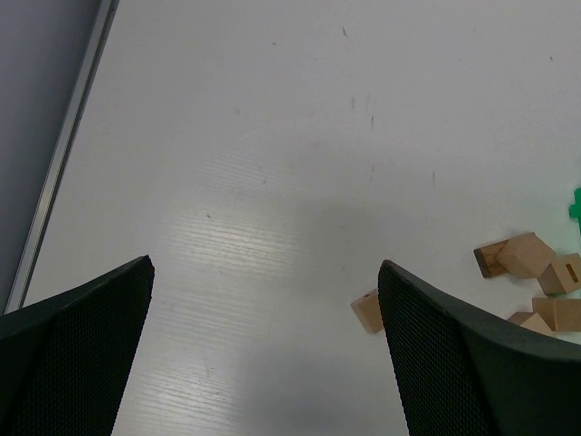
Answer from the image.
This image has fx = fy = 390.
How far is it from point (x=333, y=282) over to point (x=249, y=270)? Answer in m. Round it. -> That's roughly 0.08 m.
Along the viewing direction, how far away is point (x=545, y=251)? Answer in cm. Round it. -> It's roughly 36 cm from the lens.
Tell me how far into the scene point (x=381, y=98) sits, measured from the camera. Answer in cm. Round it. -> Estimated at 42 cm.
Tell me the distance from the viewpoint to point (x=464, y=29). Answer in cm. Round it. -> It's 45 cm away.
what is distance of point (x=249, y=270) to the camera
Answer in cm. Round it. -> Looks like 38 cm.
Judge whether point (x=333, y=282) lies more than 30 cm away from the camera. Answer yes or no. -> yes
